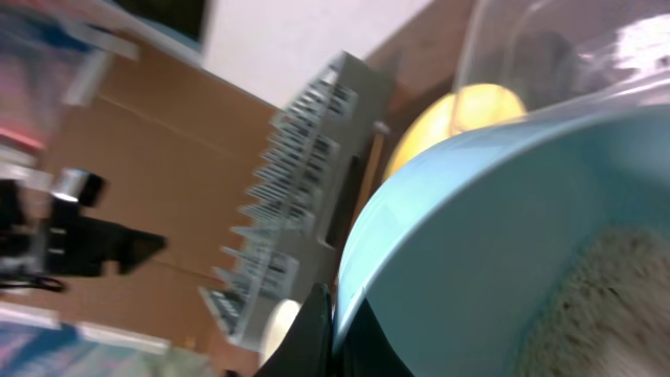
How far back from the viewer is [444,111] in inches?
15.11

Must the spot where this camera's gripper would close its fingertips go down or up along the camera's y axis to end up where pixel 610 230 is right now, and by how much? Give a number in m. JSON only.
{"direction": "up", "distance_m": 0.020}

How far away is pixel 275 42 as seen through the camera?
85.1cm

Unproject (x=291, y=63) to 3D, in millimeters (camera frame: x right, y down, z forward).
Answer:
(-109, -334, 915)

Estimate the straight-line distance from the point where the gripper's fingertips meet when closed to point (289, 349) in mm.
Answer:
40

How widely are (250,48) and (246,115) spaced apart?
0.902ft

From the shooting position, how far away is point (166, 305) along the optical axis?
0.981 metres

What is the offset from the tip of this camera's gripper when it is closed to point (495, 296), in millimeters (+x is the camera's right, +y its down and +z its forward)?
(60, 5, 29)

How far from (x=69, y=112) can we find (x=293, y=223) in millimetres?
839

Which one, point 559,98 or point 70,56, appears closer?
point 559,98

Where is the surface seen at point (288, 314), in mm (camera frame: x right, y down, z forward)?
(-46, 134, 356)

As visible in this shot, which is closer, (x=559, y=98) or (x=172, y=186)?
(x=559, y=98)

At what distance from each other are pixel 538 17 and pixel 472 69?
71 mm

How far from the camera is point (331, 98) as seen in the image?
1.767 feet

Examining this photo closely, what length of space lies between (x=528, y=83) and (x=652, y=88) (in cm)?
7.1

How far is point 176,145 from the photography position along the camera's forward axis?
3.412ft

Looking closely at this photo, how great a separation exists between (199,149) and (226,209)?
0.687 feet

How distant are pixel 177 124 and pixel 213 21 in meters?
0.343

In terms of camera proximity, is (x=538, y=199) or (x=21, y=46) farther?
(x=21, y=46)

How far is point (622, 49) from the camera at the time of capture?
228 millimetres

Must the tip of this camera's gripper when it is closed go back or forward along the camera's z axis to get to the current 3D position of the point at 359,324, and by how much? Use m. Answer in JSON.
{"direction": "back", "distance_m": 0.032}

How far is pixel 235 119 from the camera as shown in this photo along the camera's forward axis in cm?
112.8

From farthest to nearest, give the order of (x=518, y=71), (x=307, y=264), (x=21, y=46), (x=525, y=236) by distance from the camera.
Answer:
(x=21, y=46), (x=307, y=264), (x=518, y=71), (x=525, y=236)

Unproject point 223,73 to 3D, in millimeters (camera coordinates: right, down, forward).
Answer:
(-351, -367, 1097)

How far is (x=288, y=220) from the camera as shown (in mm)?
489

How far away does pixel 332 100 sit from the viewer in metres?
0.539

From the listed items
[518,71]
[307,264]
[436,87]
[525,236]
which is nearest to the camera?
[525,236]
